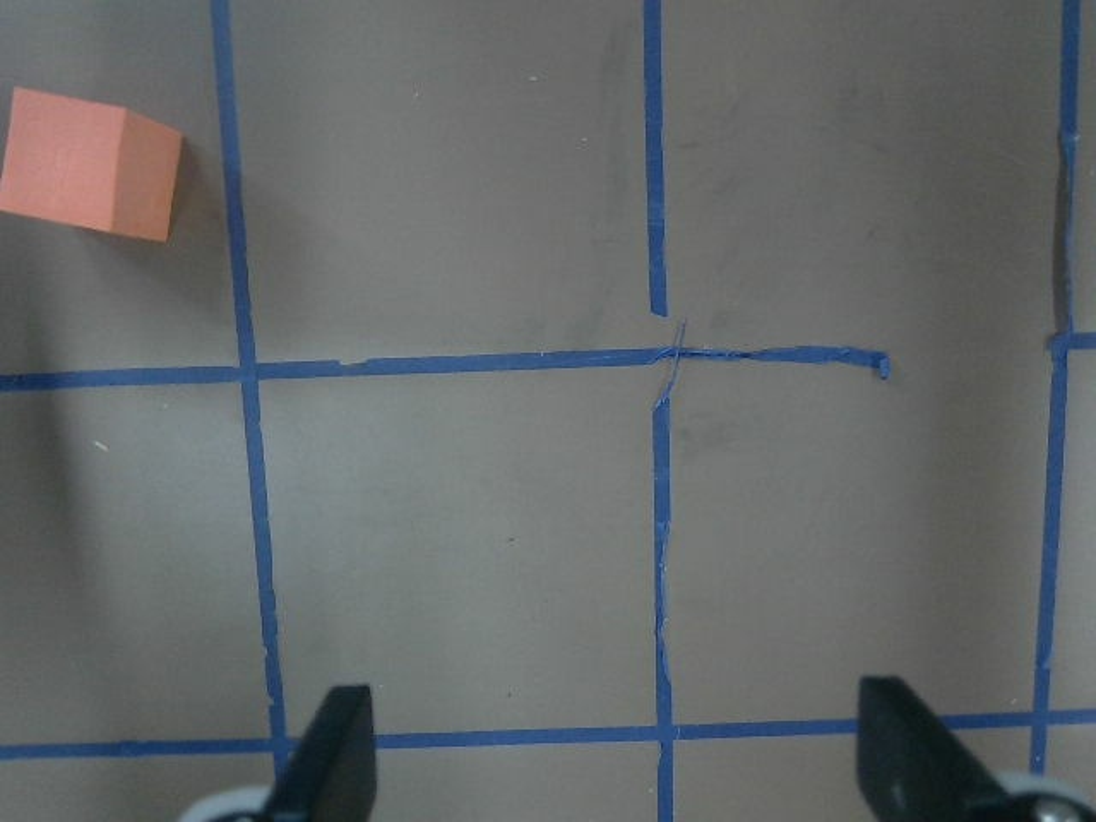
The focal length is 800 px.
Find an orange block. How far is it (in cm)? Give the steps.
Location: (86, 163)
Edge pixels: (79, 224), (102, 105)
Apparent size = sqrt((102 - 79)^2 + (224 - 105)^2) = 121 px
Real size ≈ 6.0 cm
Distance = focal length * real size / apparent size = 800 * 6.0 / 121 = 39.7 cm
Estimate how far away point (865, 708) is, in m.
0.141
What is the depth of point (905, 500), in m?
0.484
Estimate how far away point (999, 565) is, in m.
0.489
